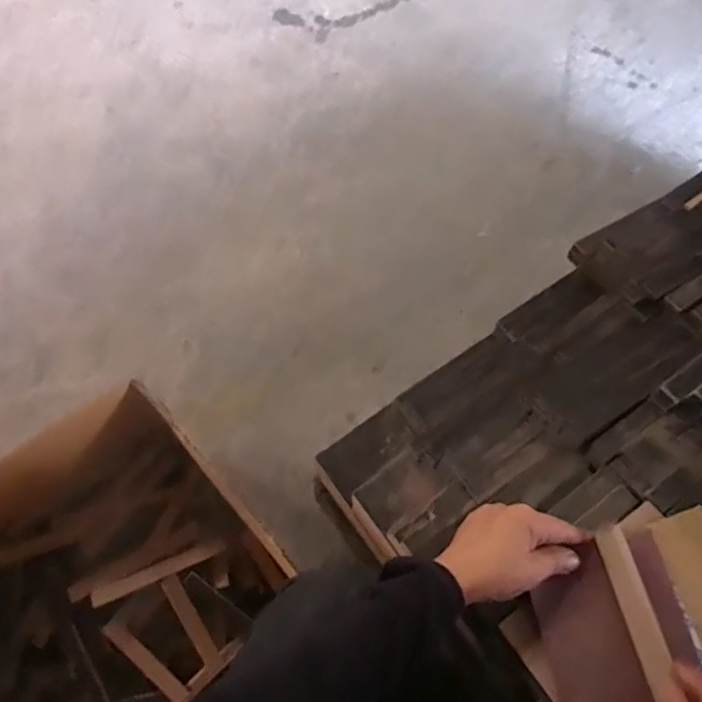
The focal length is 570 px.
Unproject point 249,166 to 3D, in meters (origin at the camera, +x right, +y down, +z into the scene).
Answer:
(-0.240, -0.436, 1.357)

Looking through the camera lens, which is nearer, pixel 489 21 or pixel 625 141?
pixel 625 141

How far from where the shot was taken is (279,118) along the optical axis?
1.442 metres

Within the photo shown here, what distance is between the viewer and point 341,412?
42.58 inches

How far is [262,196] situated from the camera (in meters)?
1.311

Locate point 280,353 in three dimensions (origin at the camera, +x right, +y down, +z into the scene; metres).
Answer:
(-0.141, 0.004, 1.148)

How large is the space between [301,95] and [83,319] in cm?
79.5

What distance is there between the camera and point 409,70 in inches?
60.45

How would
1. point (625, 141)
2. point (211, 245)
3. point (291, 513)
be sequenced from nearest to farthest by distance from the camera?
point (291, 513), point (211, 245), point (625, 141)

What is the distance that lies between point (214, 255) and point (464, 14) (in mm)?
1050

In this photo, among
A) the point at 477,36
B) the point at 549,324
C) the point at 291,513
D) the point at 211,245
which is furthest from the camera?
the point at 477,36

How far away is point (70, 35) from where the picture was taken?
5.244ft

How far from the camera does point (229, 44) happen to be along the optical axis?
1591 mm

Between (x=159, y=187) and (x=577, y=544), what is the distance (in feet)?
3.913

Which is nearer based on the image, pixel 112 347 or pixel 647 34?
pixel 112 347

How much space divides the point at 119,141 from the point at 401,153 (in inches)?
27.10

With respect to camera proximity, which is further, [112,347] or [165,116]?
[165,116]

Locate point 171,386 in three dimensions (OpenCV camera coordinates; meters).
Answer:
(-0.345, 0.068, 1.103)

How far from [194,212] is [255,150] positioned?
0.753 ft

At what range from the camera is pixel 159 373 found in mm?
1111

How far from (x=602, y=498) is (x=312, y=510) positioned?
0.566 m

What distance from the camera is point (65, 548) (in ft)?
2.570

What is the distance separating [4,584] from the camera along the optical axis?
0.744 meters
